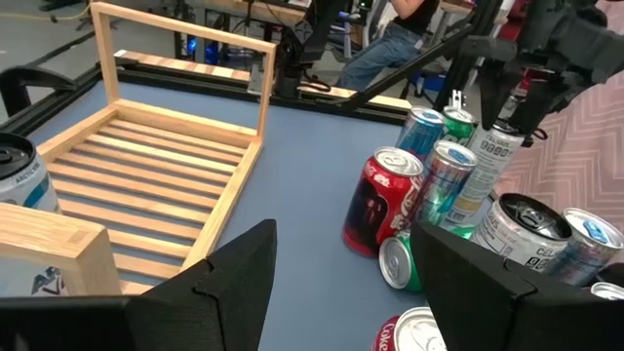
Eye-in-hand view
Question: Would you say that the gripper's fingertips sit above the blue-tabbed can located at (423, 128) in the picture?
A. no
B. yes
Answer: A. no

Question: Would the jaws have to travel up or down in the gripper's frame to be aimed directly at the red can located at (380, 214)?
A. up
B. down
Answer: B. down

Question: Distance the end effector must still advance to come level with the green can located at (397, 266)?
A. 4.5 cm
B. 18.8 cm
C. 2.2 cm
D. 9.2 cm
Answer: B. 18.8 cm

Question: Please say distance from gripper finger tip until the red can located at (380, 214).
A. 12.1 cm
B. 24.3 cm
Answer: B. 24.3 cm

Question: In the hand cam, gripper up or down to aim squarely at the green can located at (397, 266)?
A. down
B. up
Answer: A. down

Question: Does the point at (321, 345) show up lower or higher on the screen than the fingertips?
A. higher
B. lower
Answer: B. lower

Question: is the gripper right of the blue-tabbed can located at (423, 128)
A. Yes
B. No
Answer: B. No

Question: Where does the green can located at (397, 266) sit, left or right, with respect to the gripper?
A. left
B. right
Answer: B. right

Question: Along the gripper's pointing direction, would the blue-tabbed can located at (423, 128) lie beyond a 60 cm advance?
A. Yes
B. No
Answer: B. No

